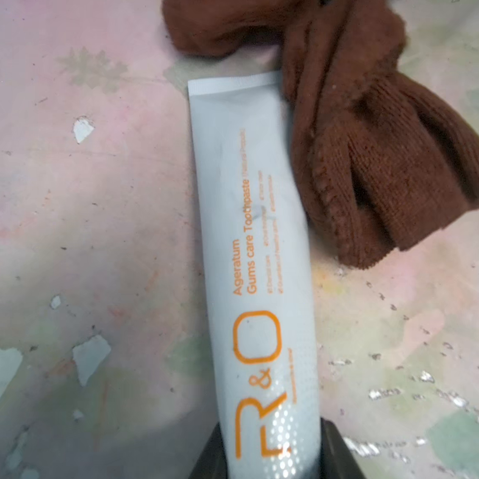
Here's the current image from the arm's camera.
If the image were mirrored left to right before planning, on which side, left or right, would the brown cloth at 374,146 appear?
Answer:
Left.
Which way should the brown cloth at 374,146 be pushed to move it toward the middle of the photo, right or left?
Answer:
Left.
